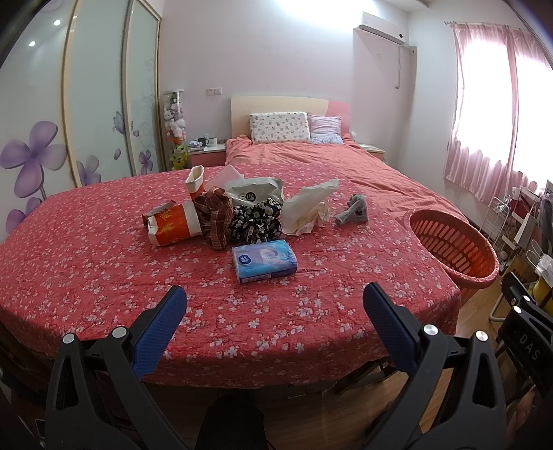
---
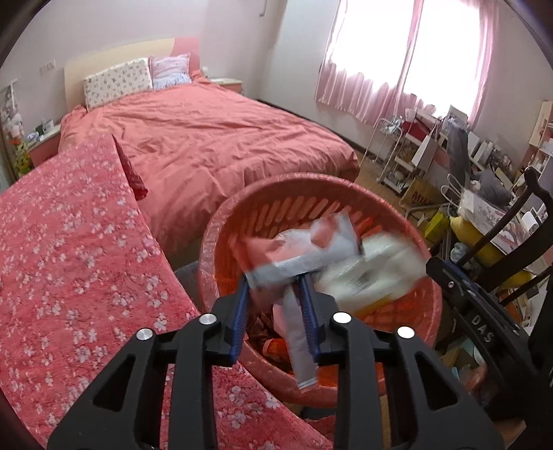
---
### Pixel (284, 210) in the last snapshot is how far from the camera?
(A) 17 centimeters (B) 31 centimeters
(B) 31 centimeters

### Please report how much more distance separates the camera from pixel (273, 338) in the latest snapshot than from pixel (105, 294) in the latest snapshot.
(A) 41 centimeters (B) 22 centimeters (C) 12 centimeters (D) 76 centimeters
(B) 22 centimeters

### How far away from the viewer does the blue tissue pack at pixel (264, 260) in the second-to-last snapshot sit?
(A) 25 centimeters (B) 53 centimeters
(A) 25 centimeters

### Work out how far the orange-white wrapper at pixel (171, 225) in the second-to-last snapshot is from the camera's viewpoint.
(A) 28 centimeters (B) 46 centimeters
(A) 28 centimeters

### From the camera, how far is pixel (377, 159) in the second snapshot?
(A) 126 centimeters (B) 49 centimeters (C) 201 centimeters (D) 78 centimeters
(C) 201 centimeters

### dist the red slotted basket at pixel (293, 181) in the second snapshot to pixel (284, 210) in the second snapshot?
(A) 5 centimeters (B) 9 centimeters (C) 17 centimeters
(A) 5 centimeters

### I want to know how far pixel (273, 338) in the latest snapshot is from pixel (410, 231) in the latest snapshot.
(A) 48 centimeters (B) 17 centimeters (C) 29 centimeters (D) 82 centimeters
(C) 29 centimeters

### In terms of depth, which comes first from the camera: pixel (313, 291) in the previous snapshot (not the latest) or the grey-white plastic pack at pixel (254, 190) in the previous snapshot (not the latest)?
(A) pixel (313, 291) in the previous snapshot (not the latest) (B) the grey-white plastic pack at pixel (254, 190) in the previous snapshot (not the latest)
(A) pixel (313, 291) in the previous snapshot (not the latest)

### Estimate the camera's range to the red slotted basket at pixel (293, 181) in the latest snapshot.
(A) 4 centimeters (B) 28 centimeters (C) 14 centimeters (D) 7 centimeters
(B) 28 centimeters

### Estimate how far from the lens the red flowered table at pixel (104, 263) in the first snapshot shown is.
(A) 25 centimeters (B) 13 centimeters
(A) 25 centimeters

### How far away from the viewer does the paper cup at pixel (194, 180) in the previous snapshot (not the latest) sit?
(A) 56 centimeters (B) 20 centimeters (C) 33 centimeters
(C) 33 centimeters

